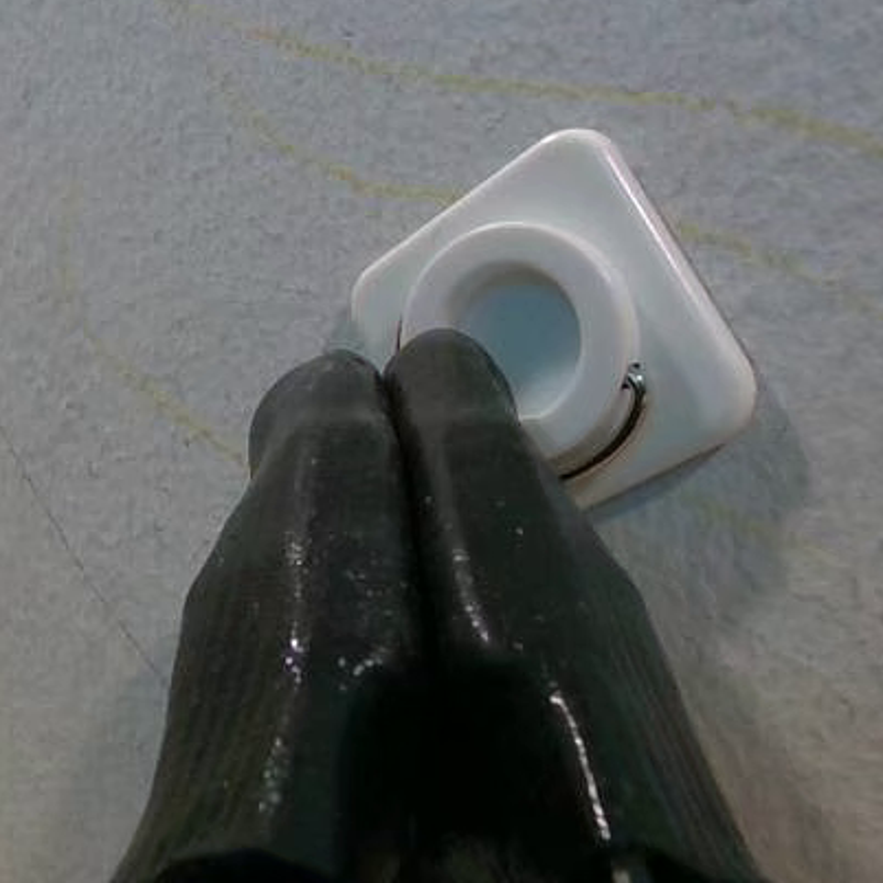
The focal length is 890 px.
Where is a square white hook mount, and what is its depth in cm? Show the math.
Position in the image: (556, 262)
Opposite edges: (459, 201), (640, 480)
Apparent size = √((640 - 459)² + (480 - 201)²) = 333 px
Actual size ≈ 4.0 cm
Distance = focal length · actual size / apparent size = 890 · 4.0 / 333 = 10.7 cm
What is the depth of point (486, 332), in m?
0.108
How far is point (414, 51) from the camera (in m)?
0.120
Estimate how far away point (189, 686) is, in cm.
6.1
